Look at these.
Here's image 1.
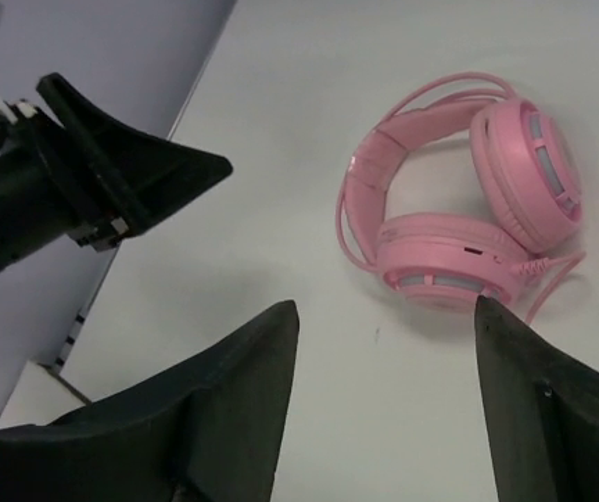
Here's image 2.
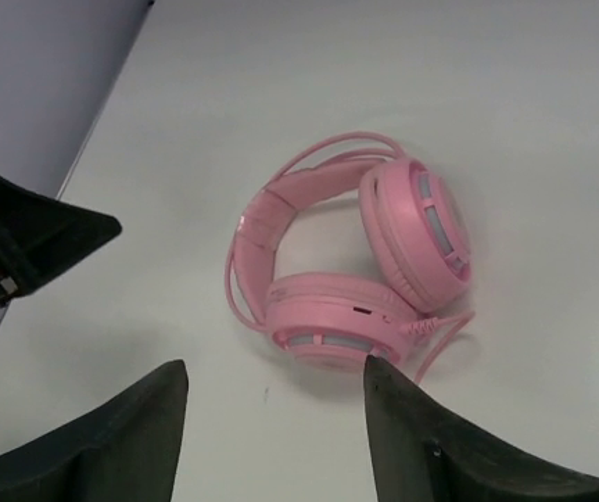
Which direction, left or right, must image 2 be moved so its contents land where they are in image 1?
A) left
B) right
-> B
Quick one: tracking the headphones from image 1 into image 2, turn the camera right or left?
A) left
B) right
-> A
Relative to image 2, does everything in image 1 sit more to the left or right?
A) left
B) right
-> B
